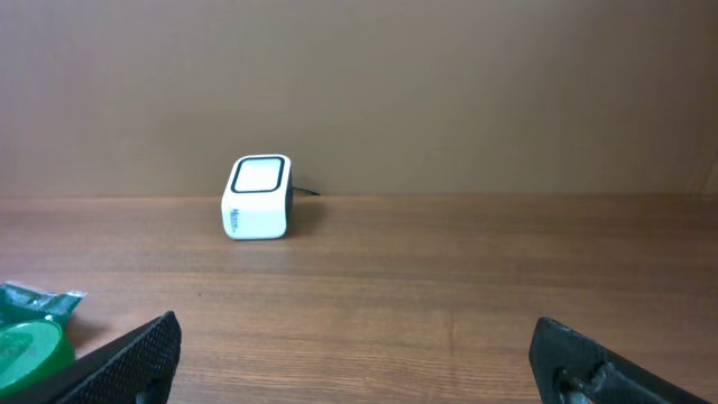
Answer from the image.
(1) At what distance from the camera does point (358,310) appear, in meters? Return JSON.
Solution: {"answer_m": 0.380}
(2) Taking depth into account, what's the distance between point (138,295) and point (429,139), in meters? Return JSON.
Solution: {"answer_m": 0.462}
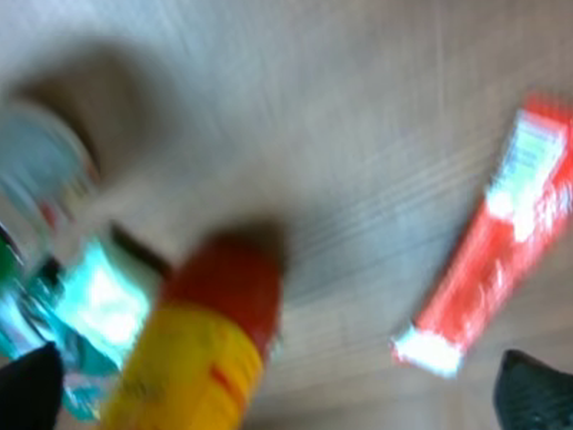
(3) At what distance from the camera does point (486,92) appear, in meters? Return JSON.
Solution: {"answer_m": 0.153}
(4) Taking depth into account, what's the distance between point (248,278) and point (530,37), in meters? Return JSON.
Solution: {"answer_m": 0.145}
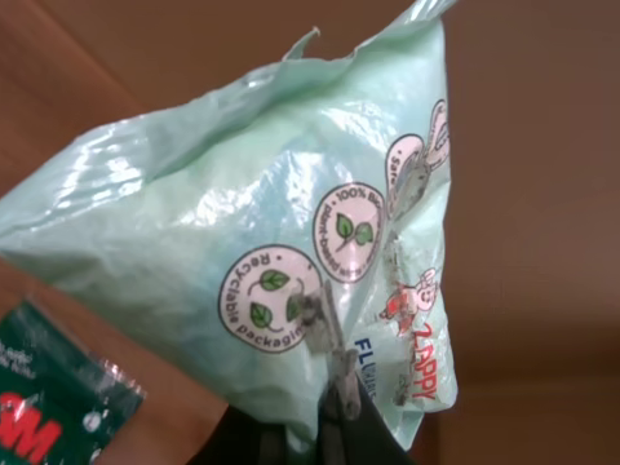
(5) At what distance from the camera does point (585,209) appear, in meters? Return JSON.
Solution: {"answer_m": 0.539}
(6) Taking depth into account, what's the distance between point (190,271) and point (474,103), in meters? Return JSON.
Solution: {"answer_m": 0.464}
